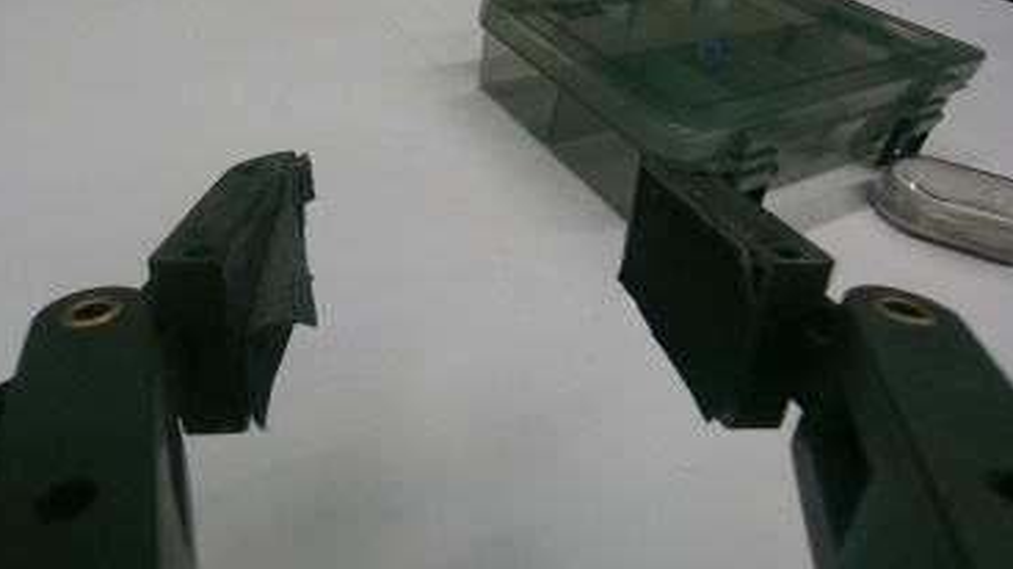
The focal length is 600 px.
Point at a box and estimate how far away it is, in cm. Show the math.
Position in the image: (727, 70)
Endpoints: (502, 107), (978, 63)
Span in pixels = √((978 - 502)² + (107 - 63)²) = 478 px
Physical span ≈ 21.6 cm
Distance = focal length × physical span / span in pixels = 600 × 21.6 / 478 = 27.1 cm
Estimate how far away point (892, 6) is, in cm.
48.2
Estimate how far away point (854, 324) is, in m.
0.07
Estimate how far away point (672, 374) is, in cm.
18.3
